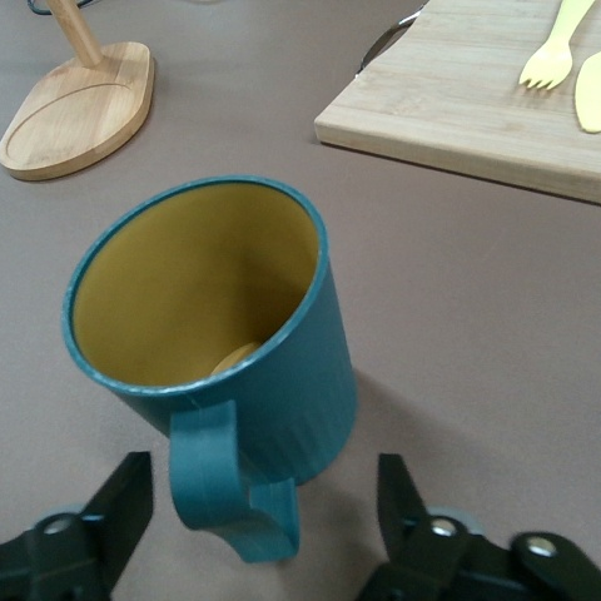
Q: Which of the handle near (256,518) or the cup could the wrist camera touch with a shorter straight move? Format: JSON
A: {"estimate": "the handle"}
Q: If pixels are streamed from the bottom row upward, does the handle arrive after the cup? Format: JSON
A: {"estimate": "no"}
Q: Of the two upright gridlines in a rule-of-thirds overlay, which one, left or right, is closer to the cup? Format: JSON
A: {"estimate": "left"}
